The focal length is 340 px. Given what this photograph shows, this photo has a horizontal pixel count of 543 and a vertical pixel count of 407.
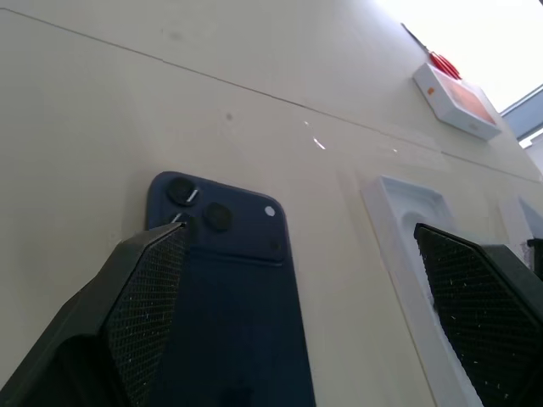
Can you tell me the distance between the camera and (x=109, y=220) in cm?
14.4

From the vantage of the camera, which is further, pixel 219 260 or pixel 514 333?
pixel 219 260

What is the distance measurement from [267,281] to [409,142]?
0.283 meters

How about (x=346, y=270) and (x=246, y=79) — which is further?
(x=246, y=79)

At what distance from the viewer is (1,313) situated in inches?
4.20

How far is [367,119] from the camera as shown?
343 mm

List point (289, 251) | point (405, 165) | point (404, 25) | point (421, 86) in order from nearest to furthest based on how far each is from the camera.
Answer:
point (289, 251)
point (405, 165)
point (421, 86)
point (404, 25)

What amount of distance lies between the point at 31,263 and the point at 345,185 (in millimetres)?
204

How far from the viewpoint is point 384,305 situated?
0.705 feet

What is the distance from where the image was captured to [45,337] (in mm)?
57

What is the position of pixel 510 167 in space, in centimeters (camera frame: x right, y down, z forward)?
(41.8, -6.7, 57.9)

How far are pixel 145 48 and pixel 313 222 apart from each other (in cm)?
15.5

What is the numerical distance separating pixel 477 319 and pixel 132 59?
214mm

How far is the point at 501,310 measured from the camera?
0.066 metres

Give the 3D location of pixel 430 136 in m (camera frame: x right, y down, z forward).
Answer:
(0.204, -0.089, 0.427)

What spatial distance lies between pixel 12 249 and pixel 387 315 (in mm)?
197

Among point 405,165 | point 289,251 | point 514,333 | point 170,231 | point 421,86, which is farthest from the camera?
point 421,86

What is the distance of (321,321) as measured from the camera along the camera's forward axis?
18.2 cm

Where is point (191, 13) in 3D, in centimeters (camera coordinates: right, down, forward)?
(-6.4, -15.2, 26.2)

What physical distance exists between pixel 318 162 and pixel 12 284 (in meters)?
0.198

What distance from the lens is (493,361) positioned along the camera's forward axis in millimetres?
67

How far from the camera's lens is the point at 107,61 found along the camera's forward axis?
0.188 meters
